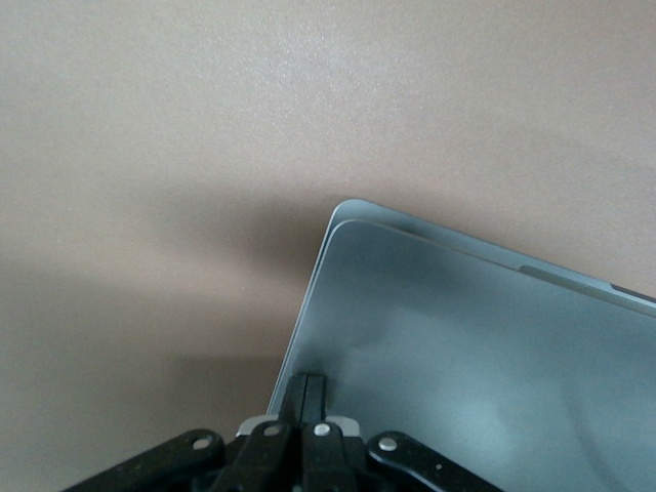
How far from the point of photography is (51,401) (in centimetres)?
19.4

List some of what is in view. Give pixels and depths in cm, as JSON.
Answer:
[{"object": "lid", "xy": [483, 347], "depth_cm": 18.1}]

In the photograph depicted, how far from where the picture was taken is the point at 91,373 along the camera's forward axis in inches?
7.51

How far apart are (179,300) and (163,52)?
105mm

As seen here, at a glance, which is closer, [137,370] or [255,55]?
[255,55]

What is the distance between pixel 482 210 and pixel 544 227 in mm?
29

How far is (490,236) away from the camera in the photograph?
175 millimetres

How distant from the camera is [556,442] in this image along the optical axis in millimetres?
193

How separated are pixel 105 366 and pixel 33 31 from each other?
147 millimetres

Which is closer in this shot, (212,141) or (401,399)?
(212,141)

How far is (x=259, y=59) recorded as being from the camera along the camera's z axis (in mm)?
159

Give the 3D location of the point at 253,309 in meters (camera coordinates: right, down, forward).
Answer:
(-0.036, 0.027, 0.183)

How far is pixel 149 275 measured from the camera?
179 millimetres

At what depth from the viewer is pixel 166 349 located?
0.188 meters

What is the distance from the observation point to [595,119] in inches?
6.42

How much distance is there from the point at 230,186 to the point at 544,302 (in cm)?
14.8

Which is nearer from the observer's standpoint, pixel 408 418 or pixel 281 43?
pixel 281 43

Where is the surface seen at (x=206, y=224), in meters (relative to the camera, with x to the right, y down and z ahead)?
(-0.055, -0.011, 0.174)
